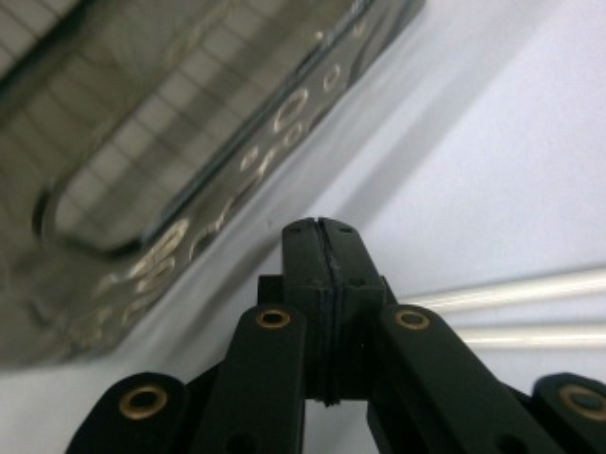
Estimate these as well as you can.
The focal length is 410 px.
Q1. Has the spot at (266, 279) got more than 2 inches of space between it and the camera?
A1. yes

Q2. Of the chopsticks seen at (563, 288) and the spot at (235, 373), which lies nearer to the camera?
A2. spot at (235, 373)

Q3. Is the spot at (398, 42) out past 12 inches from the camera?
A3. no

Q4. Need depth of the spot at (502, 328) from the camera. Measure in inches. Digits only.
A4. 4.2

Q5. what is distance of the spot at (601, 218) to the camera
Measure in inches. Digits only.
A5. 4.4

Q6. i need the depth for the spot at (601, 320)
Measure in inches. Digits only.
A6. 4.2

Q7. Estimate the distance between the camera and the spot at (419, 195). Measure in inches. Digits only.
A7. 4.6

